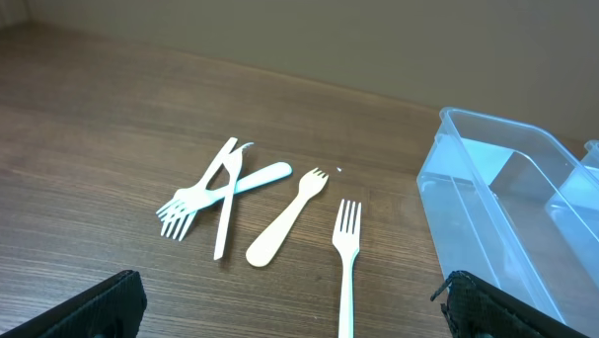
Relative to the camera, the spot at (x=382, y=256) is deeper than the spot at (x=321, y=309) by 54 millimeters.
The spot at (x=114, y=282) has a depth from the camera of 82 millimeters.
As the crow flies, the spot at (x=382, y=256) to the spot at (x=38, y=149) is 371 millimeters.
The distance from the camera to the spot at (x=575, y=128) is 602 millimeters.
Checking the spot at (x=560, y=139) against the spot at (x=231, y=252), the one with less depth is the spot at (x=231, y=252).
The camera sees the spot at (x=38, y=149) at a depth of 333 millimeters.
